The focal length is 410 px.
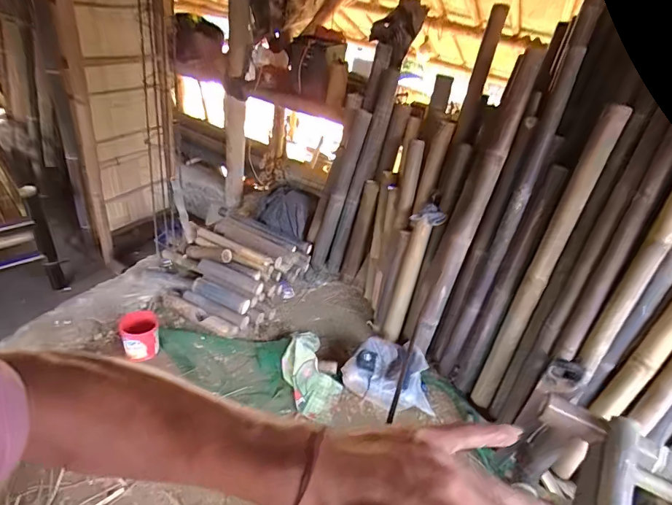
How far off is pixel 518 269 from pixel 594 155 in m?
0.486

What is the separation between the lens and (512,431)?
10.84 inches

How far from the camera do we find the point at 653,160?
128.7cm

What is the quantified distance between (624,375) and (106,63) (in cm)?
260.9

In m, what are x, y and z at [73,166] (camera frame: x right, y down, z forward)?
(-1.353, -0.441, 2.102)

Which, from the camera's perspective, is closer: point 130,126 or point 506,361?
point 506,361

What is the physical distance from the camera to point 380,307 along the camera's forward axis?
208.8cm

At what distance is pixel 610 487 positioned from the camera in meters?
0.917

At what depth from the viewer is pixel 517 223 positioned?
5.326 ft

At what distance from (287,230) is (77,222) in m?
1.208

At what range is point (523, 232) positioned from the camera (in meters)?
1.619

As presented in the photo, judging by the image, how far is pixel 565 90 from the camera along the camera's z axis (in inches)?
58.27

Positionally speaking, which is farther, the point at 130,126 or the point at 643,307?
the point at 130,126

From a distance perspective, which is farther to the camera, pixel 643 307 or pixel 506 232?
pixel 506 232

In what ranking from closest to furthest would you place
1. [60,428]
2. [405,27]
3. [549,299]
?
[60,428] → [549,299] → [405,27]

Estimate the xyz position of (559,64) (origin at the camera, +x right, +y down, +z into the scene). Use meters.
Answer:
(0.850, -0.714, 1.552)

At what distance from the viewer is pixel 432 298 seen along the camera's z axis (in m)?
1.829

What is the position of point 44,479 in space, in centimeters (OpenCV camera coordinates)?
(-87.5, 68.0, 122.3)

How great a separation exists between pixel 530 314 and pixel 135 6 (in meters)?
2.261

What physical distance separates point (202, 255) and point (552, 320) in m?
1.585

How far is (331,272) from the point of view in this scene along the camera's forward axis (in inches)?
93.09

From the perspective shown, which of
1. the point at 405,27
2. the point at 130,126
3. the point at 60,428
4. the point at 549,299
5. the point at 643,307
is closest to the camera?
the point at 60,428

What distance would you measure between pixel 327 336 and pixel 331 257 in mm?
517
